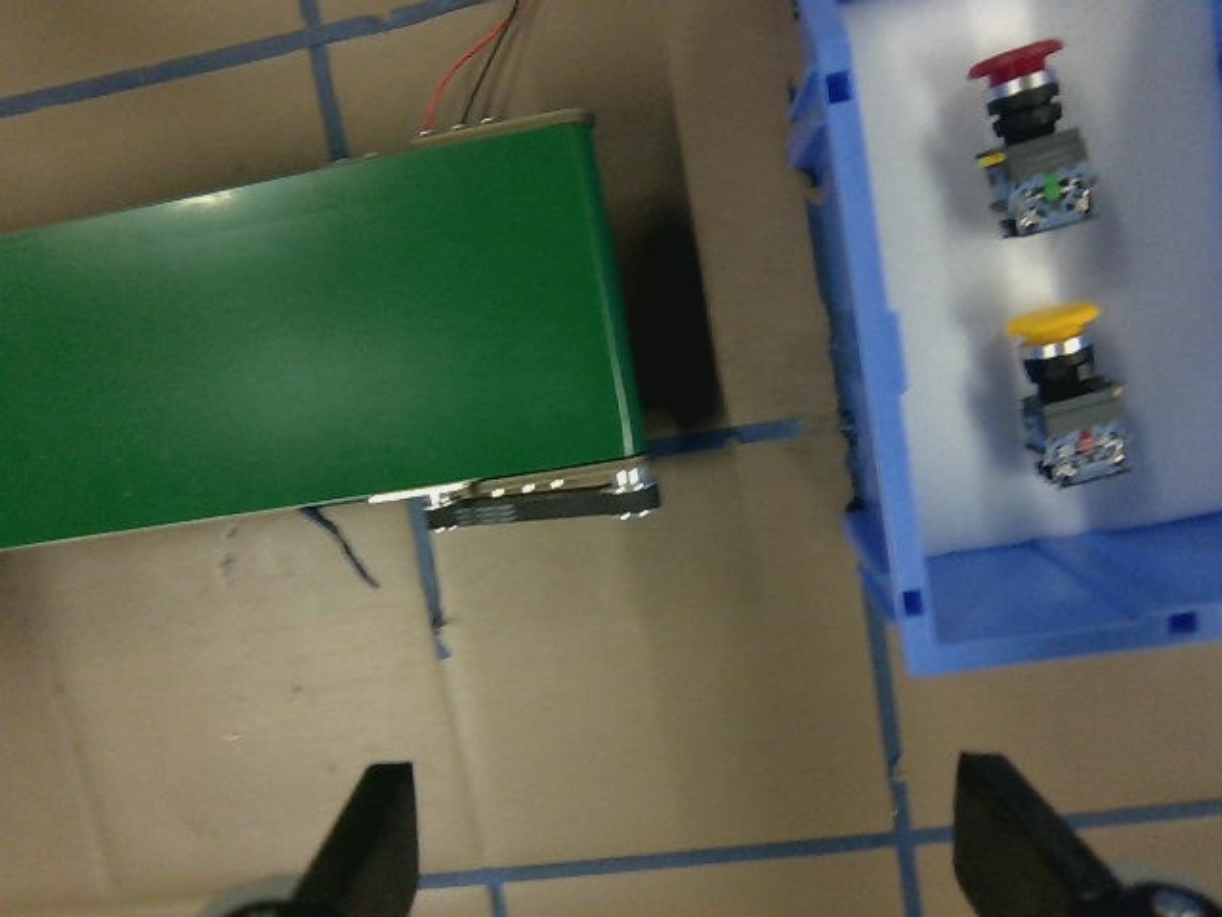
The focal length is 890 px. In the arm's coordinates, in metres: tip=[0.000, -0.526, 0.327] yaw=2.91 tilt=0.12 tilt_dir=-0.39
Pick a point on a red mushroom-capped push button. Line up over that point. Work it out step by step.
Red mushroom-capped push button: pixel (1020, 62)
Where the gripper would land: (708, 510)
Gap right in the image ≈ 0.133 m
Gap up in the image ≈ 0.200 m
Image right, in the arm's axes = (cos(yaw), sin(yaw)) = (cos(2.91), sin(2.91)) = (-0.973, 0.230)
Image up, in the arm's axes = (-sin(yaw), cos(yaw)) = (-0.230, -0.973)
Move = gap right * image right + gap up * image up = 0.133 * (-0.973, 0.230) + 0.200 * (-0.230, -0.973) = (-0.175, -0.164) m
Goal = tip + move = (0.000, -0.526) + (-0.175, -0.164) = (-0.175, -0.690) m
Length of the move = sqrt((-0.175)^2 + (-0.164)^2) = 0.240 m
Lined up already (within 0.02 m)? 0.240 >= 0.02, so no
